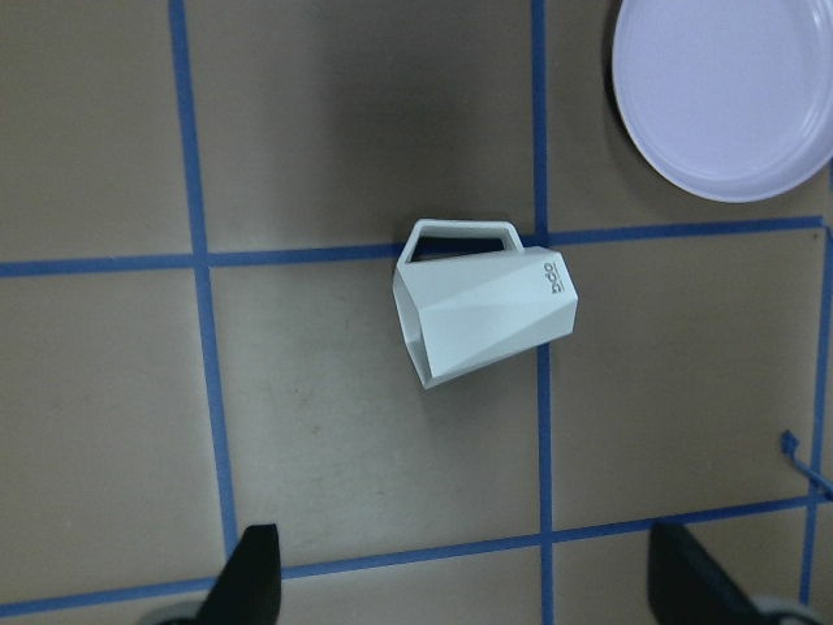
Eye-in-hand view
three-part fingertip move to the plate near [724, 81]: 8.2 in right, 7.8 in up, 11.7 in forward
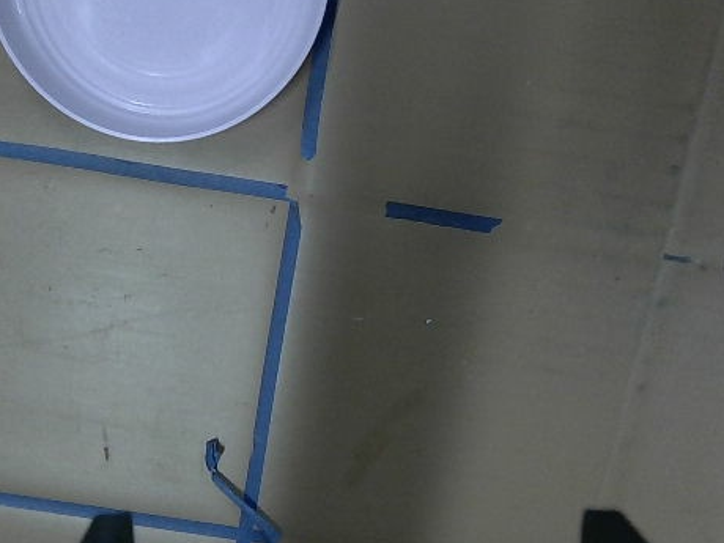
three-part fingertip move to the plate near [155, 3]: 4.0 in left, 7.1 in up, 11.6 in forward
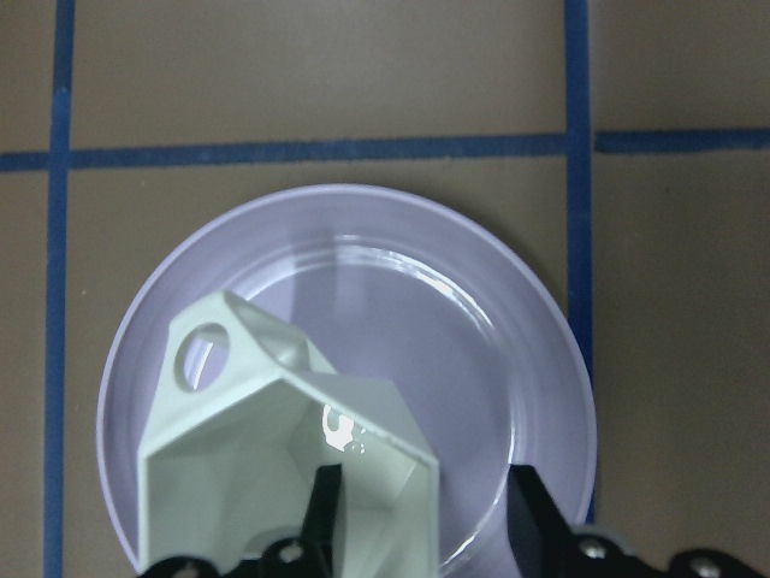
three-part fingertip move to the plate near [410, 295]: 0.1 in left, 1.9 in up, 3.2 in forward
